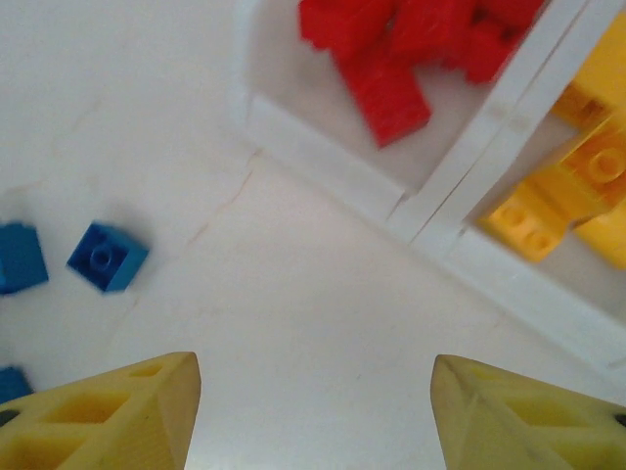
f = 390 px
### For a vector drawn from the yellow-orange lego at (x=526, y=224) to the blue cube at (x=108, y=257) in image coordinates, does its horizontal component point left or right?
Left.

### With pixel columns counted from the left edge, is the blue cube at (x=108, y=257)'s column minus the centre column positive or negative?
Negative.

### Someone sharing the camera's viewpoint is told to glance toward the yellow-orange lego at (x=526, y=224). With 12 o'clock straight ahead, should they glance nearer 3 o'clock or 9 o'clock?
3 o'clock.

